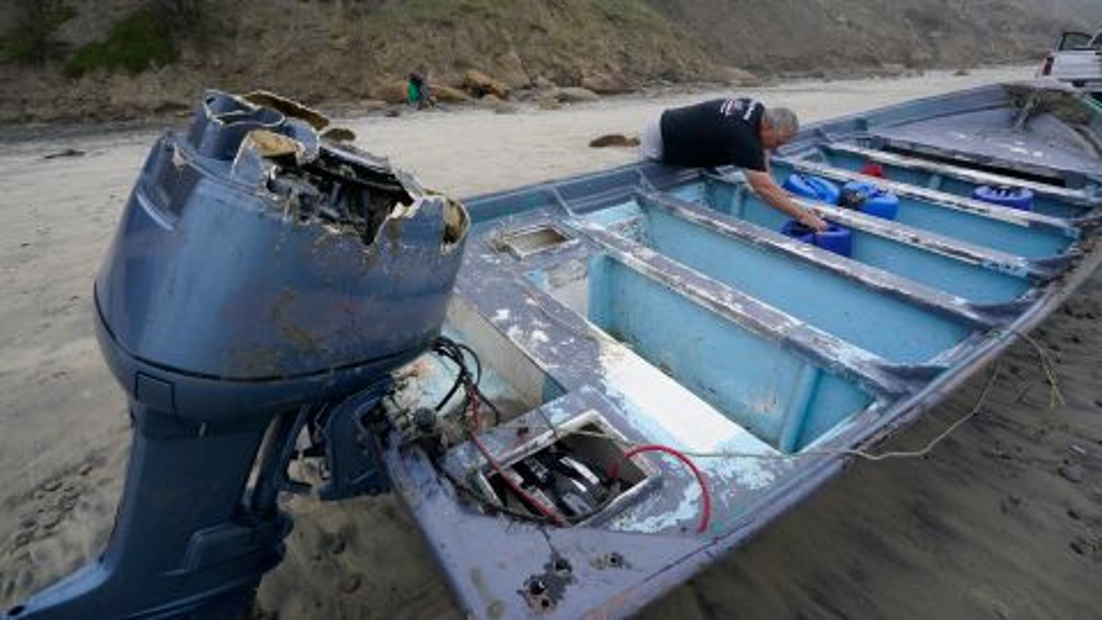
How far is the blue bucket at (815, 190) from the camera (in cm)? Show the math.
Edge pixels: (784, 180), (840, 194)
Physical size ≈ 38.5 cm
Size in pixels = √((840 − 784)² + (194 − 180)²) = 58 px
Focal length ≈ 610 px
Depth = focal length × physical size / size in pixels = 610 × 38.5 / 58 = 404.9 cm
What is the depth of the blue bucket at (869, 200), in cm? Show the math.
Edge pixels: (840, 190), (898, 208)
Physical size ≈ 37.9 cm
Size in pixels = √((898 − 840)² + (208 − 190)²) = 61 px
Depth = focal length × physical size / size in pixels = 610 × 37.9 / 61 = 379.0 cm
